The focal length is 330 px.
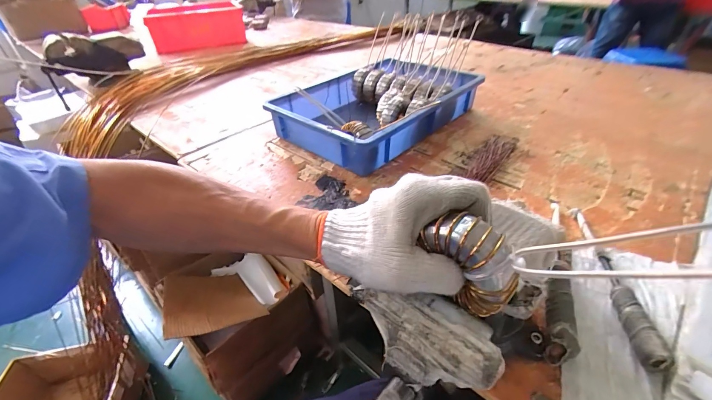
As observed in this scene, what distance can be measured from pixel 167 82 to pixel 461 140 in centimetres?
94.2

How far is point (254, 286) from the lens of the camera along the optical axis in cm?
100.9

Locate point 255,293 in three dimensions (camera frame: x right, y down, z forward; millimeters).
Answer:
(-296, 277, 991)

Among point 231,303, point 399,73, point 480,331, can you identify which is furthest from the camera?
point 231,303

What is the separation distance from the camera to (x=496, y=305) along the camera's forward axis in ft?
0.725

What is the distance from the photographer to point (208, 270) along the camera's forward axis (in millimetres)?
1074

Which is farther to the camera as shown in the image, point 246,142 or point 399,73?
point 399,73

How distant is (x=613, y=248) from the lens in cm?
44.3

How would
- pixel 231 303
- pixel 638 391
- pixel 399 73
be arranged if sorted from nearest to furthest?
pixel 638 391 < pixel 399 73 < pixel 231 303

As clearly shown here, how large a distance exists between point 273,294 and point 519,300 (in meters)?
0.820

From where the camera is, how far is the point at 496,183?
567mm

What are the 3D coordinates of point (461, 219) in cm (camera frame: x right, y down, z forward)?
(7.2, 1.4, 22.9)

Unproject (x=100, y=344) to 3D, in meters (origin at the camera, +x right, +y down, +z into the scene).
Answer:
(-0.824, 0.465, 1.079)

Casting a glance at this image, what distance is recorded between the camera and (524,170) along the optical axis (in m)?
0.600

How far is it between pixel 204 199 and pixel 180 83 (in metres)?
0.989

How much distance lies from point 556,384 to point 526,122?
57.4 cm

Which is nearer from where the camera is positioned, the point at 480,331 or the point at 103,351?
the point at 480,331

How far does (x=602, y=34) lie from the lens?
190.8 cm

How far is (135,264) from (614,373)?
1.164 m

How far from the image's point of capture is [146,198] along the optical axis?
0.290m

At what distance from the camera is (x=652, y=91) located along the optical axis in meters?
0.827

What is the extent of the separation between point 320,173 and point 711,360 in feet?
1.744
